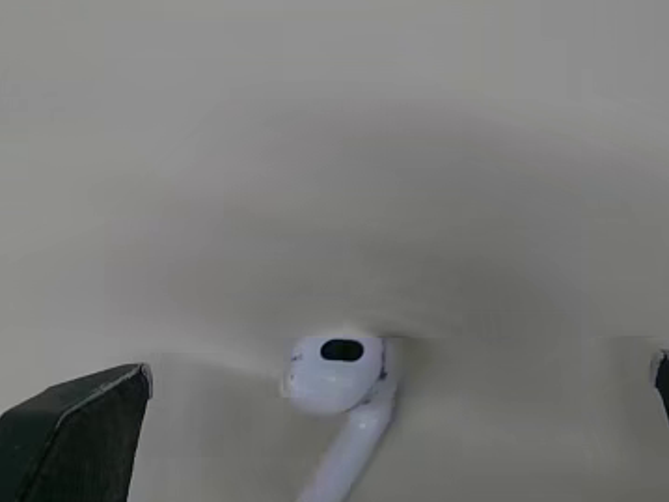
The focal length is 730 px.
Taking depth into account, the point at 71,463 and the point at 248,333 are 4.8 centimetres apart.
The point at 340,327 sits 11.7 centimetres from the camera.
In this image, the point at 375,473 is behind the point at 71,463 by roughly 4.1 centimetres.
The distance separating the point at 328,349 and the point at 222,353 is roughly 1.8 centimetres.
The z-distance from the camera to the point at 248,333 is 11.7 centimetres.
